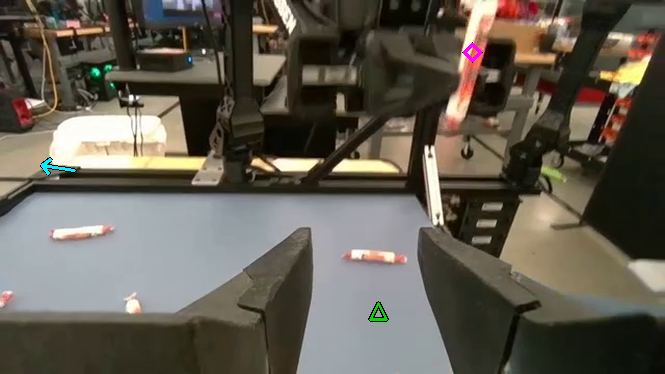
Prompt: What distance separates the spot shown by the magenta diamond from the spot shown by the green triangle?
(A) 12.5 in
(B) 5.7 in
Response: A

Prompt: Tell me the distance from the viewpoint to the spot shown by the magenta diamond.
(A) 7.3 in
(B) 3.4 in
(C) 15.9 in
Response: A

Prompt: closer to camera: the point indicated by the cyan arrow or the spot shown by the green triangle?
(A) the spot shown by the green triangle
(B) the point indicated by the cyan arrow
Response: A

